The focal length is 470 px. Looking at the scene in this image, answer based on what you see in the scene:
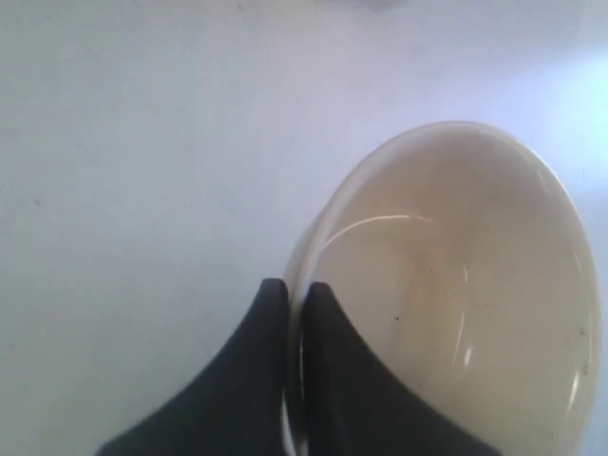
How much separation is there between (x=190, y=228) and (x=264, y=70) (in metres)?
0.089

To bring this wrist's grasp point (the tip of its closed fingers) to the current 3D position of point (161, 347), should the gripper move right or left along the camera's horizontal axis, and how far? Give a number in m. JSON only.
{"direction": "left", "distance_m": 0.056}

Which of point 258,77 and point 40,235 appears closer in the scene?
point 40,235

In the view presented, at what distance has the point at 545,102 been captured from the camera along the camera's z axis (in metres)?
0.358

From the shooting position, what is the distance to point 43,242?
17.3 cm

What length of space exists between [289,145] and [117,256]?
0.317 ft

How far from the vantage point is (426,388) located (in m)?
0.172

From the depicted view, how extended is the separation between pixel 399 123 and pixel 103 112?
0.162 m

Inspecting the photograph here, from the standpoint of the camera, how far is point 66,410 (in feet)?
0.551

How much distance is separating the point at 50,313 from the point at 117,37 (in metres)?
0.115

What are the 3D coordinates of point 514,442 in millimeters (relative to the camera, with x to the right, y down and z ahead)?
(71, 78, 158)

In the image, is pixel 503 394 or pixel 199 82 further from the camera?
pixel 199 82

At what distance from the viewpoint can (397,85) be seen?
0.919ft

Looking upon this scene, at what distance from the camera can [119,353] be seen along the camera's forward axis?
0.587ft

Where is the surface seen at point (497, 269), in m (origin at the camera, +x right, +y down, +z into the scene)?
(0.074, 0.023, 0.178)

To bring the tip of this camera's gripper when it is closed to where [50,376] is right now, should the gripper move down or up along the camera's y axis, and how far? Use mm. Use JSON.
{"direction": "down", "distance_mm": 27}

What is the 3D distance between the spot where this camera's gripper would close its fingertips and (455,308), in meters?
0.085

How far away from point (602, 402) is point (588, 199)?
0.148 meters

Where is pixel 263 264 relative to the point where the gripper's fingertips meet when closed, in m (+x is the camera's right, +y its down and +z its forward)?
(-0.018, -0.006, 0.096)

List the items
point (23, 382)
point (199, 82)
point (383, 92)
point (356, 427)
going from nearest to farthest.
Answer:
point (356, 427) → point (23, 382) → point (199, 82) → point (383, 92)

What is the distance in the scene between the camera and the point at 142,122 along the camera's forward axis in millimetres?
199

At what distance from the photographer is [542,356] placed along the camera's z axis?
16.6cm

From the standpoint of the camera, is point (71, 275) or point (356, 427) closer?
point (356, 427)

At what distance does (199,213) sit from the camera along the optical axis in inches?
8.06

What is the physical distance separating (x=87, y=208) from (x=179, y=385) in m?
0.078

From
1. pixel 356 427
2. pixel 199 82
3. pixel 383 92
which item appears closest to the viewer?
pixel 356 427

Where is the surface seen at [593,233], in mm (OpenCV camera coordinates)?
(222, 19, 362)
